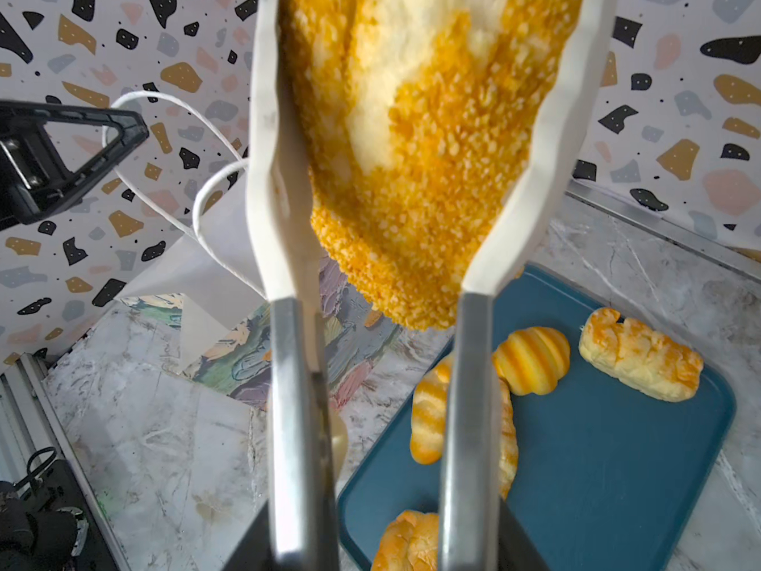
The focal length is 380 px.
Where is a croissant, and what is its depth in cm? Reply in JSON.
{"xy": [628, 351], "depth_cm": 39.6}
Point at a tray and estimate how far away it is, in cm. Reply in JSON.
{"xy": [617, 451], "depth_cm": 39.5}
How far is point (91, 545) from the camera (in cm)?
46.9
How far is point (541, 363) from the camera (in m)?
0.41
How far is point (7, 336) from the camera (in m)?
0.61
